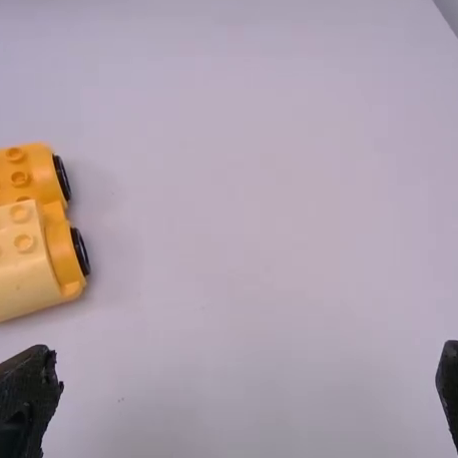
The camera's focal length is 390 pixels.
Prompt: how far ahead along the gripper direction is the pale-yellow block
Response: 78 mm.

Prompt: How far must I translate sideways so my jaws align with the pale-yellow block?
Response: Left by 106 mm.

